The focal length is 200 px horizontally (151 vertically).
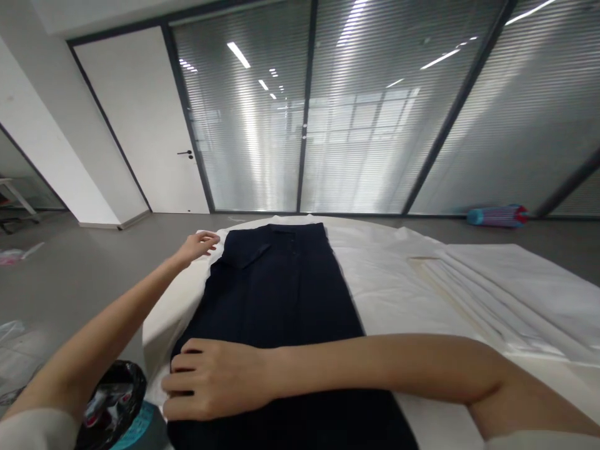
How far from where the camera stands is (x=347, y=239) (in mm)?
672

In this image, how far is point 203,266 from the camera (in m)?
0.489

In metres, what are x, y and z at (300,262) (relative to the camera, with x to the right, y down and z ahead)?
(0.000, 0.128, 0.530)

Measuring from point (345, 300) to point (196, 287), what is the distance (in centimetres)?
32.4

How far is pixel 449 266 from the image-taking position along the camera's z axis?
516 millimetres

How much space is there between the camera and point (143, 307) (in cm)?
25.6

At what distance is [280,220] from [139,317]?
0.593 metres

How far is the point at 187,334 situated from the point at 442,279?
54.2 centimetres

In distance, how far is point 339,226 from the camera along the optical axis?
2.441 ft

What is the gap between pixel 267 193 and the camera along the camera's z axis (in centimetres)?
517.9

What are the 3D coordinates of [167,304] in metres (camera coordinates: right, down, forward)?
(-0.277, 0.228, 0.366)

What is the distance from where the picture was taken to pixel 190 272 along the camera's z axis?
46.1cm

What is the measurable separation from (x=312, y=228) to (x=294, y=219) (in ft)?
0.371

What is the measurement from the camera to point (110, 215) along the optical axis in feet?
6.146

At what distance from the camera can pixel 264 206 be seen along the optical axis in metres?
5.130

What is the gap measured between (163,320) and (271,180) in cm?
554.4

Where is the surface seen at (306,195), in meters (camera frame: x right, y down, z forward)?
(0.101, -0.753, 3.937)
